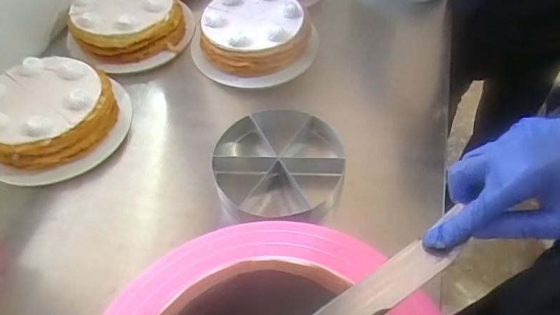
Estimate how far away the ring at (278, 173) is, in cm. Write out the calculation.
Endpoints: (210, 165), (345, 165)
Real span ≈ 17.7 cm
Span in pixels = 345 - 210 = 135 px
Focal length ≈ 440 px
Depth = focal length × real span / span in pixels = 440 × 17.7 / 135 = 57.7 cm
